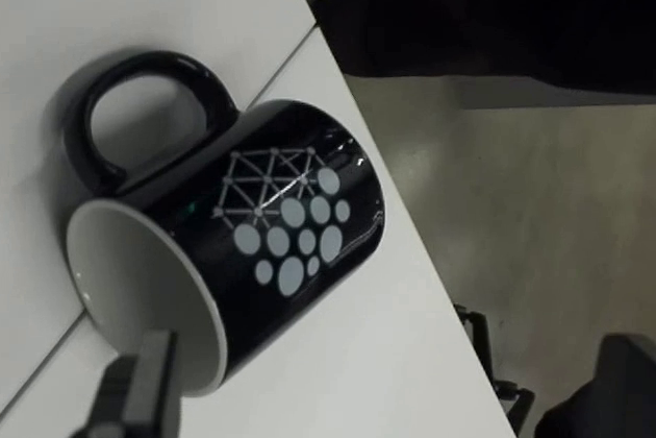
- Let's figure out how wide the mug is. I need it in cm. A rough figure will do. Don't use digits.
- Twelve centimetres.
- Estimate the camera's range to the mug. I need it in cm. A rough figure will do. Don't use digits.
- Twenty-four centimetres.
